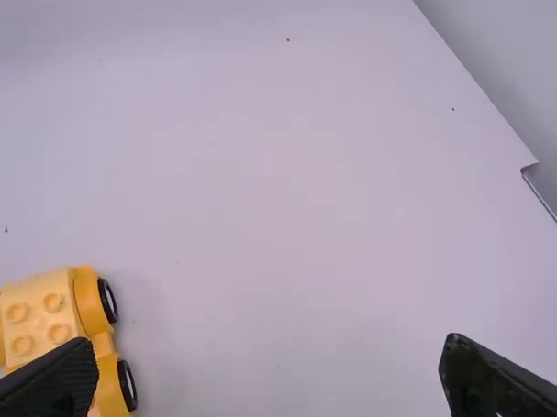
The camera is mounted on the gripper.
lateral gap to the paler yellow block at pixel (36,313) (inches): left: 4
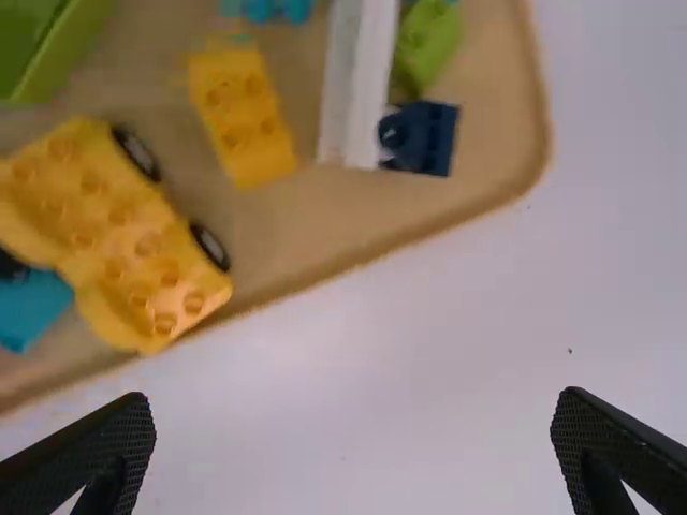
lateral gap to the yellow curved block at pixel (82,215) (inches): left: 4
